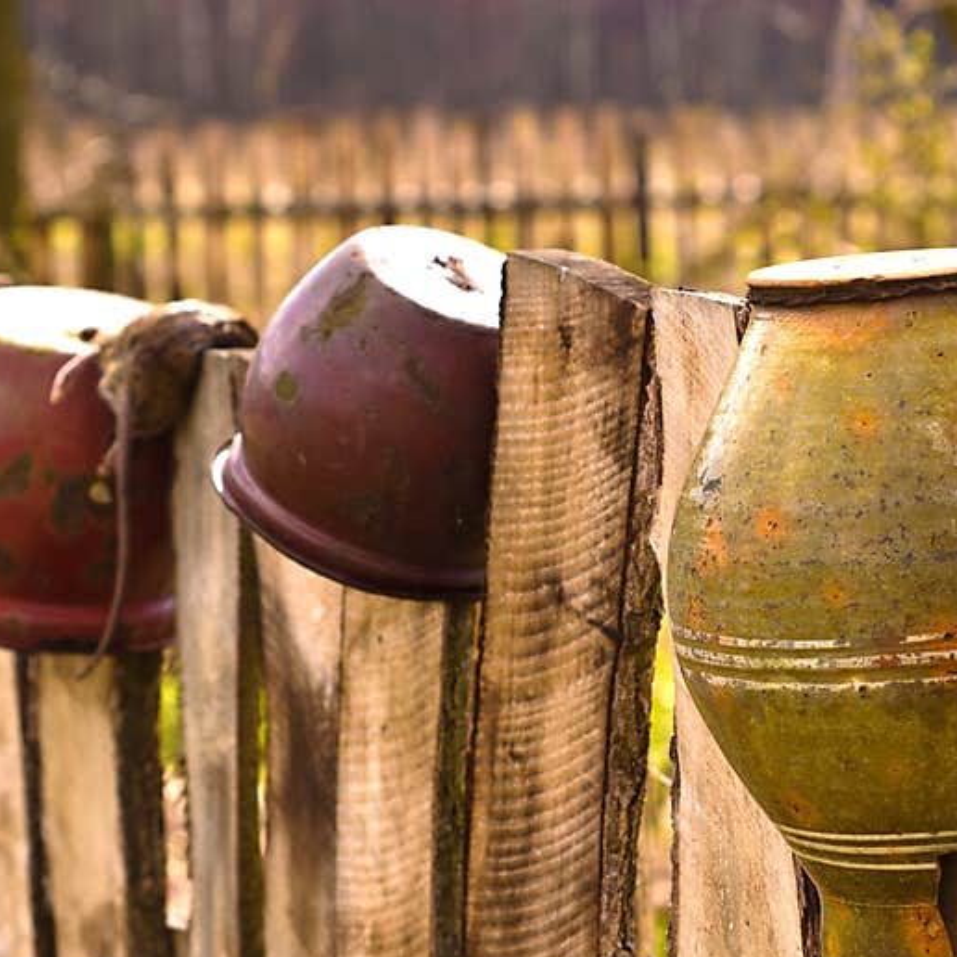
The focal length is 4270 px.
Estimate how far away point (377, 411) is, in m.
3.742
